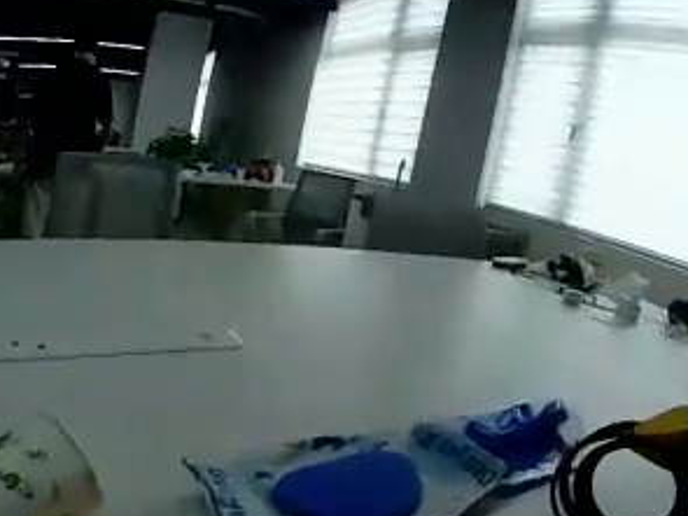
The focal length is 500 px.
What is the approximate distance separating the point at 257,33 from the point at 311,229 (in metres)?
3.912

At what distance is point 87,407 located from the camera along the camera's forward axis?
36.3cm

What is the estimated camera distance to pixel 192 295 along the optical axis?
708mm

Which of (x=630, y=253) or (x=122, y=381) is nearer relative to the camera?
(x=122, y=381)

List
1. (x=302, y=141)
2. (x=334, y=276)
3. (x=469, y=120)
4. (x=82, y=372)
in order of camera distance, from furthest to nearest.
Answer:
(x=302, y=141) → (x=469, y=120) → (x=334, y=276) → (x=82, y=372)

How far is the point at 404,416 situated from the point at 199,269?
21.26 inches

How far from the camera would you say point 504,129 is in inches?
113.13

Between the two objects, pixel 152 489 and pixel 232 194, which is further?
pixel 232 194

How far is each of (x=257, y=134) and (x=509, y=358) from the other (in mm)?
5365

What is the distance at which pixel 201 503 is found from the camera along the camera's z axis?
0.281 meters

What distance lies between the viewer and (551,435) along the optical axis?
41.1cm

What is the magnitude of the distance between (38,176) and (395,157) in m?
2.520

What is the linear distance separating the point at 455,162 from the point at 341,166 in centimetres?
142.4

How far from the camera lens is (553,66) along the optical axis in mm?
2590

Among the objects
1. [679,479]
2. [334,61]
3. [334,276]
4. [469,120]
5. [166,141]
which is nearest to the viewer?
[679,479]

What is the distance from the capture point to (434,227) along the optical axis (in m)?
2.684

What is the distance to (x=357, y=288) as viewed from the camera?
0.915 metres

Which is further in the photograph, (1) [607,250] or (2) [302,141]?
(2) [302,141]

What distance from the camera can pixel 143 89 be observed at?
5366mm

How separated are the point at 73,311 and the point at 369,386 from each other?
38.7 cm

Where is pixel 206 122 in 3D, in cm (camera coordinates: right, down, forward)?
(-189.3, -189.3, 643.7)

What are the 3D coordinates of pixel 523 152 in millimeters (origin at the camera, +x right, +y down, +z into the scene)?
(1046, -651, 2754)

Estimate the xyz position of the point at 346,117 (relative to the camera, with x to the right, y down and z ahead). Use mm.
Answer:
(5, -1267, 4327)
